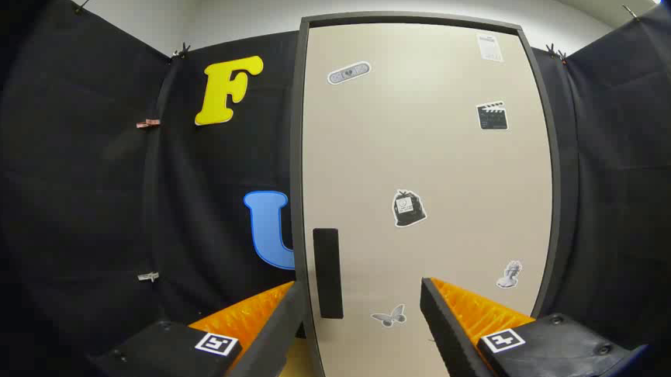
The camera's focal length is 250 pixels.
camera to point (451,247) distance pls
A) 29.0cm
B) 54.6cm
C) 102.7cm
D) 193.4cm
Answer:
A) 29.0cm
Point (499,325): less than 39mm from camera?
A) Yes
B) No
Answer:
B) No
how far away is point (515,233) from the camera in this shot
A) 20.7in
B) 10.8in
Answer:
B) 10.8in
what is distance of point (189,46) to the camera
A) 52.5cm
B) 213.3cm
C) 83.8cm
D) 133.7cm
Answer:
C) 83.8cm
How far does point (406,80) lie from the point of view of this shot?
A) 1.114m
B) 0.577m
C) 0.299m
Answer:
C) 0.299m
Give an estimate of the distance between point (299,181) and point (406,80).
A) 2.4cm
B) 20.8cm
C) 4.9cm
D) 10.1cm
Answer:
B) 20.8cm
